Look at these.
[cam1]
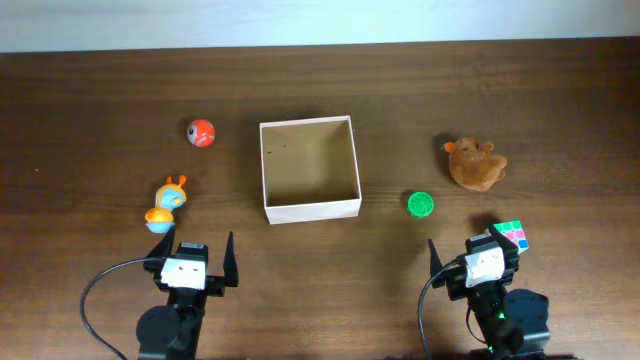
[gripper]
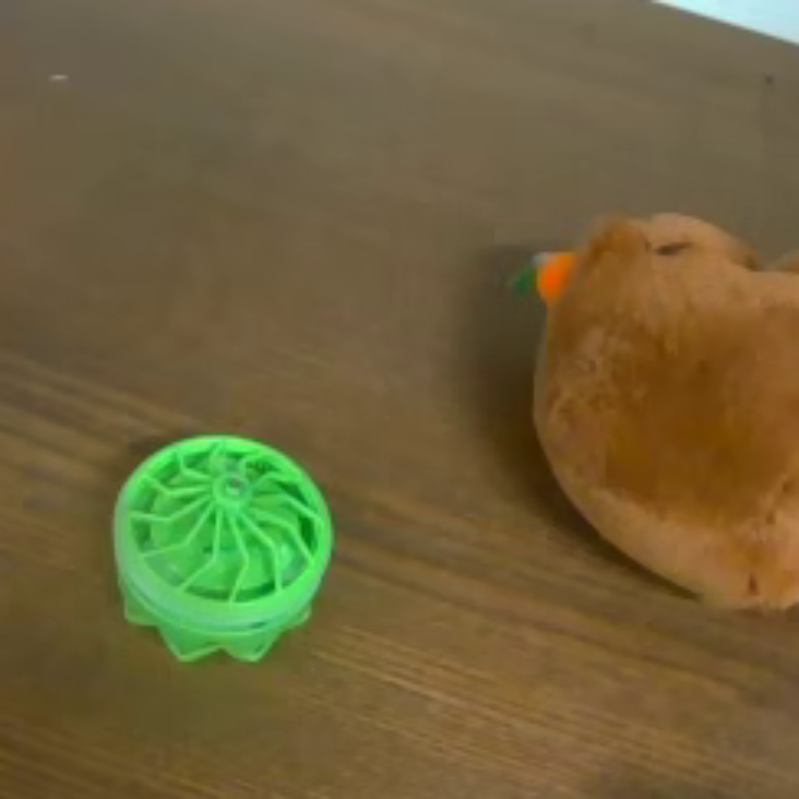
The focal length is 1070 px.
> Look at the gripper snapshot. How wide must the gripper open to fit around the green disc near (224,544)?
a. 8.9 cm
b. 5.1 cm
b
